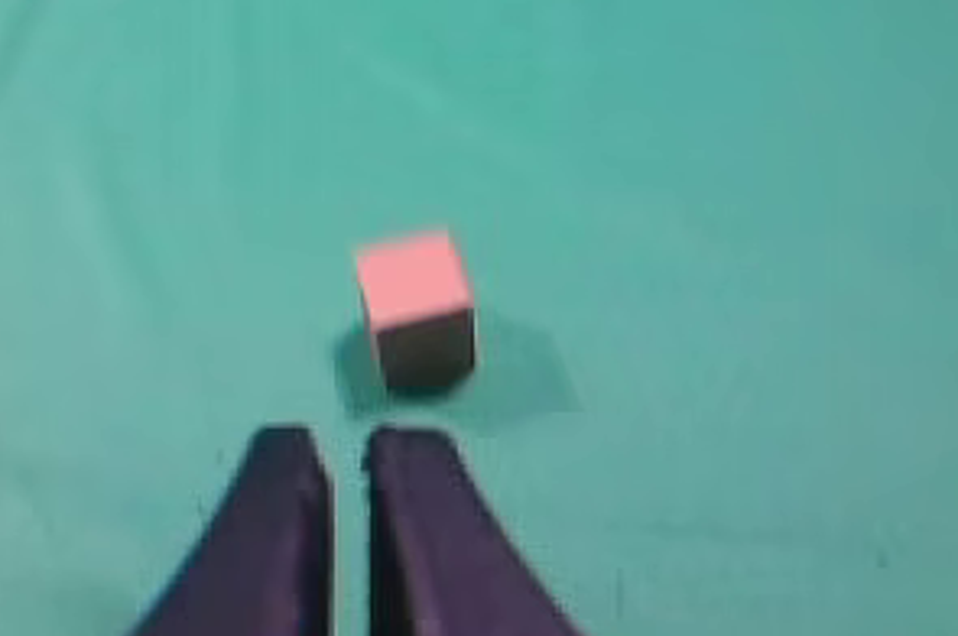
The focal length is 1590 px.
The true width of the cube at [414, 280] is 0.030 metres.
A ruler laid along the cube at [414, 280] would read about 0.045 metres.
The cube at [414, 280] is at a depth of 0.458 metres.
